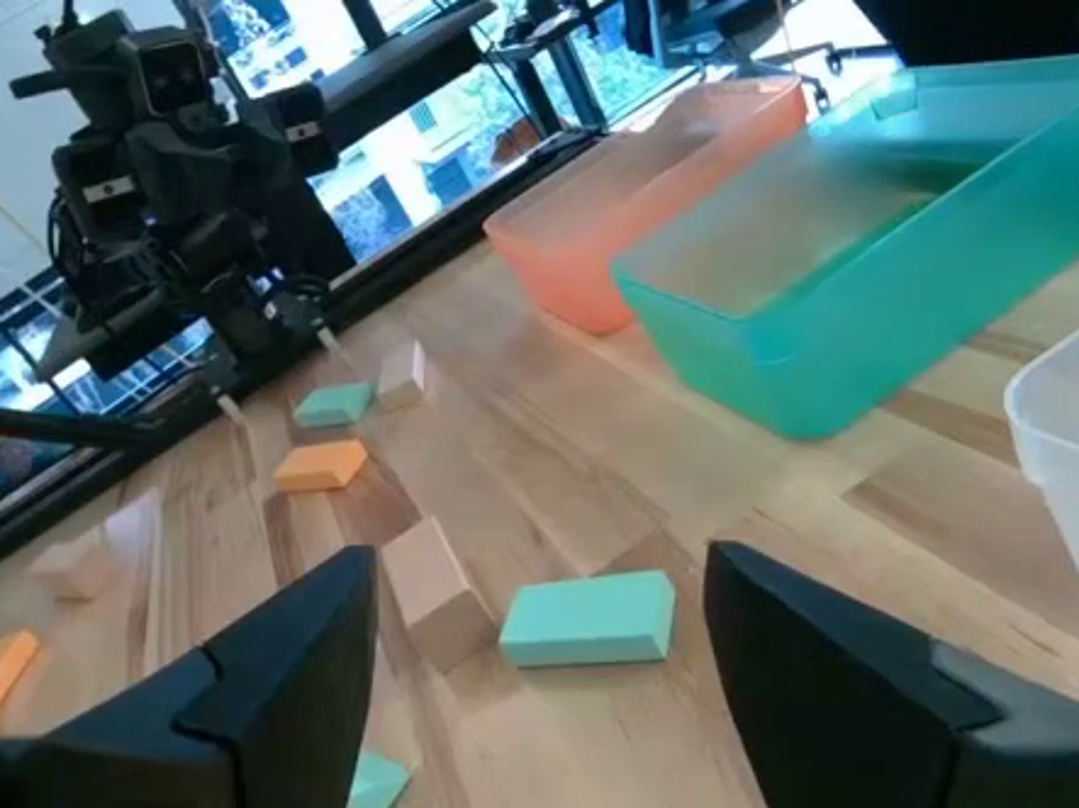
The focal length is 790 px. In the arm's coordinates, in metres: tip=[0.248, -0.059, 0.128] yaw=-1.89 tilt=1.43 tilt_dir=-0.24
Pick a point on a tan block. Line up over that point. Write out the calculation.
Tan block: pixel (451, 629)
Spot straight below the gripper: below the image
Gap right in the image ≈ -0.090 m
Gap up in the image ≈ 0.150 m
Image right, in the arm's axes = (cos(yaw), sin(yaw)) = (cos(-1.89), sin(-1.89)) = (-0.314, -0.949)
Image up, in the arm's axes = (-sin(yaw), cos(yaw)) = (0.949, -0.314)
Move = gap right × image right + gap up × image up = -0.090 × (-0.314, -0.949) + 0.150 × (0.949, -0.314) = (0.171, 0.038) m
New position = tip + move = (0.248, -0.059) + (0.171, 0.038) = (0.419, -0.021) m
Distance to move = √(0.171² + 0.038²) = 0.175 m
Lined up before moving (within 0.02 m)? 0.175 ≥ 0.02, so no
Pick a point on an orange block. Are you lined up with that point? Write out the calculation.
Orange block: pixel (322, 466)
Spot straight below the gripper: below the image
Gap right in the image ≈ -0.187 m
Gap up in the image ≈ 0.343 m
Image right, in the arm's axes = (cos(yaw), sin(yaw)) = (cos(-1.89), sin(-1.89)) = (-0.314, -0.949)
Image up, in the arm's axes = (-sin(yaw), cos(yaw)) = (0.949, -0.314)
Move = gap right × image right + gap up × image up = -0.187 × (-0.314, -0.949) + 0.343 × (0.949, -0.314) = (0.384, 0.070) m
New position = tip + move = (0.248, -0.059) + (0.384, 0.070) = (0.632, 0.011) m
Distance to move = √(0.384² + 0.070²) = 0.390 m
Lined up (within 0.02 m)? 0.390 ≥ 0.02, so no
